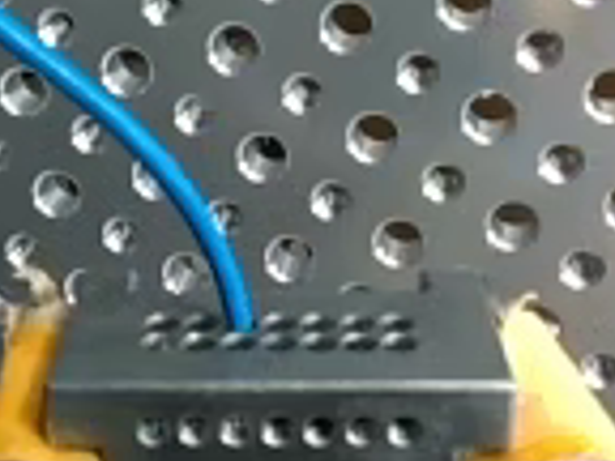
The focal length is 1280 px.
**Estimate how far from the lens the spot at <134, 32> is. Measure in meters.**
Looks like 0.220 meters.

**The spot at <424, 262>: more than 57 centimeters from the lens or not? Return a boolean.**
false

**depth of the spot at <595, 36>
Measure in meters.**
Looks like 0.209 meters.

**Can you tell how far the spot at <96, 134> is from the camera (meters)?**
I'd say 0.229 meters.

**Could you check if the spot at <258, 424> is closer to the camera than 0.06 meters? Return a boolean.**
false

